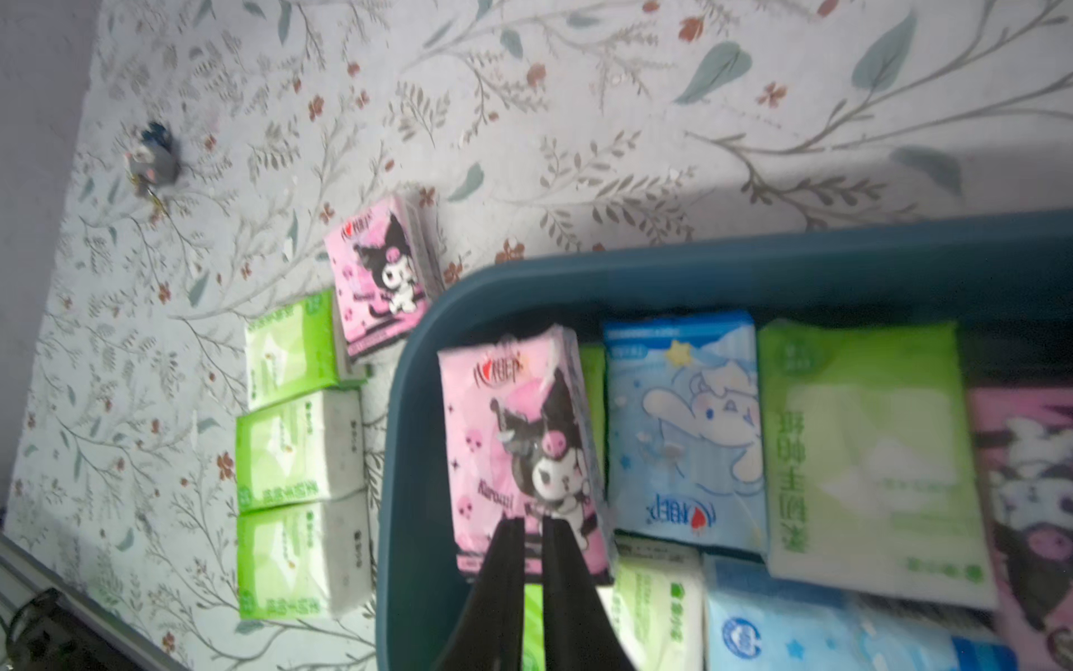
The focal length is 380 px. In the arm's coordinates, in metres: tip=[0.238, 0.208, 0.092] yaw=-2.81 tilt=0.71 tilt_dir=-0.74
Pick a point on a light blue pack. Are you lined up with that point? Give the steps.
Light blue pack: pixel (683, 406)
Going straight down, the gripper lands at: (603, 476)
Gap right in the image ≈ 0.036 m
Gap up in the image ≈ 0.030 m
Image right, in the arm's axes = (cos(yaw), sin(yaw)) = (cos(-2.81), sin(-2.81)) = (-0.946, -0.326)
Image up, in the arm's axes = (-sin(yaw), cos(yaw)) = (0.326, -0.946)
Move = gap right × image right + gap up × image up = 0.036 × (-0.946, -0.326) + 0.030 × (0.326, -0.946) = (-0.024, -0.040) m
New position = tip + move = (0.238, 0.208) + (-0.024, -0.040) = (0.214, 0.168) m
Length of the move = √((-0.024)² + (-0.040)²) = 0.047 m
Lined up (within 0.02 m)? 0.047 ≥ 0.02, so no
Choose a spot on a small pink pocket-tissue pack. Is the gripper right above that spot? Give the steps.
Small pink pocket-tissue pack: pixel (389, 285)
Going straight down, the gripper lands at: (603, 476)
Gap right in the image ≈ -0.102 m
Gap up in the image ≈ 0.084 m
Image right, in the arm's axes = (cos(yaw), sin(yaw)) = (cos(-2.81), sin(-2.81)) = (-0.946, -0.326)
Image up, in the arm's axes = (-sin(yaw), cos(yaw)) = (0.326, -0.946)
Move = gap right × image right + gap up × image up = -0.102 × (-0.946, -0.326) + 0.084 × (0.326, -0.946) = (0.124, -0.046) m
New position = tip + move = (0.238, 0.208) + (0.124, -0.046) = (0.362, 0.162) m
Length of the move = √(0.124² + (-0.046)²) = 0.132 m
Lined up (within 0.02 m)? 0.132 ≥ 0.02, so no
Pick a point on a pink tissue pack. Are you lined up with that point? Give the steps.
Pink tissue pack: pixel (523, 469)
Going straight down, the gripper lands at: (603, 476)
Gap right in the image ≈ -0.012 m
Gap up in the image ≈ 0.012 m
Image right, in the arm's axes = (cos(yaw), sin(yaw)) = (cos(-2.81), sin(-2.81)) = (-0.946, -0.326)
Image up, in the arm's axes = (-sin(yaw), cos(yaw)) = (0.326, -0.946)
Move = gap right × image right + gap up × image up = -0.012 × (-0.946, -0.326) + 0.012 × (0.326, -0.946) = (0.015, -0.007) m
New position = tip + move = (0.238, 0.208) + (0.015, -0.007) = (0.253, 0.201) m
Length of the move = √(0.015² + (-0.007)²) = 0.017 m
Lined up (within 0.02 m)? 0.017 < 0.02, so yes
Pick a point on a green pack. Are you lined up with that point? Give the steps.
Green pack: pixel (873, 501)
Going straight down, the gripper lands at: (603, 476)
Gap right in the image ≈ 0.085 m
Gap up in the image ≈ 0.007 m, ignoring height (the point only appears below the landing spot because of the viewpoint)
Image right, in the arm's axes = (cos(yaw), sin(yaw)) = (cos(-2.81), sin(-2.81)) = (-0.946, -0.326)
Image up, in the arm's axes = (-sin(yaw), cos(yaw)) = (0.326, -0.946)
Move = gap right × image right + gap up × image up = 0.085 × (-0.946, -0.326) + 0.007 × (0.326, -0.946) = (-0.078, -0.034) m
New position = tip + move = (0.238, 0.208) + (-0.078, -0.034) = (0.160, 0.174) m
Length of the move = √((-0.078)² + (-0.034)²) = 0.085 m
Lined up (within 0.02 m)? 0.085 ≥ 0.02, so no
